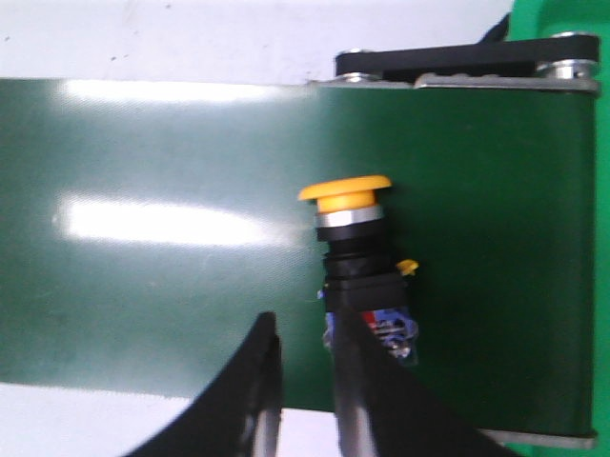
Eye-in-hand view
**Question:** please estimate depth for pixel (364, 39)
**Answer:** Roughly 28.1 cm.

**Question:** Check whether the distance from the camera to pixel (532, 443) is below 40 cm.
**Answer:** yes

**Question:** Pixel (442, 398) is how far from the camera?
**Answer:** Somewhere near 20.5 cm.

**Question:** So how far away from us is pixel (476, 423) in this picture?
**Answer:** 20.3 cm, roughly.

